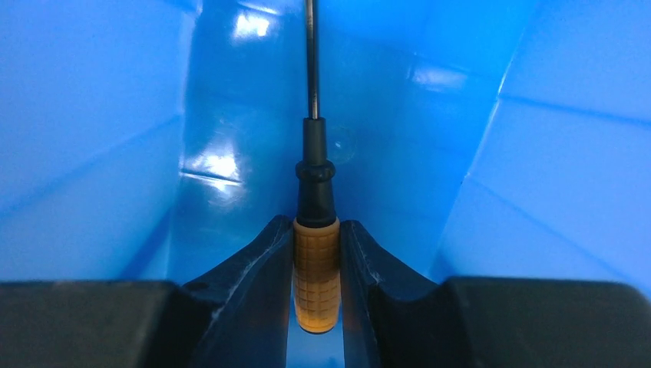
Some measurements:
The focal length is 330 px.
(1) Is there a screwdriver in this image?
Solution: Yes.
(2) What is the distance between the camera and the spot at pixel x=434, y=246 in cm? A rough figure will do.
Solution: ~16 centimetres.
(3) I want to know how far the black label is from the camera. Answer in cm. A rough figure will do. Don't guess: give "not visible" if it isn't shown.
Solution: not visible
